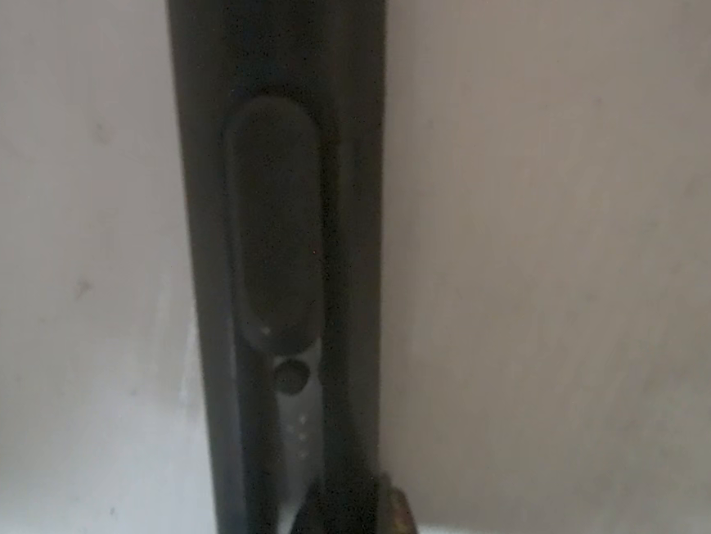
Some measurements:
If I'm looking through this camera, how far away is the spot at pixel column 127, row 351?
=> 10.0 cm
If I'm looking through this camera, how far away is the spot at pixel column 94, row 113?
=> 8.4 cm
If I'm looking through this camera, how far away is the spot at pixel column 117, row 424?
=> 10.7 cm
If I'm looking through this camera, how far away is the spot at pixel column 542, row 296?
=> 8.4 cm
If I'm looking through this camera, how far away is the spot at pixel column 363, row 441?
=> 8.6 cm
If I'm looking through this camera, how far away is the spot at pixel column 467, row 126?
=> 7.7 cm
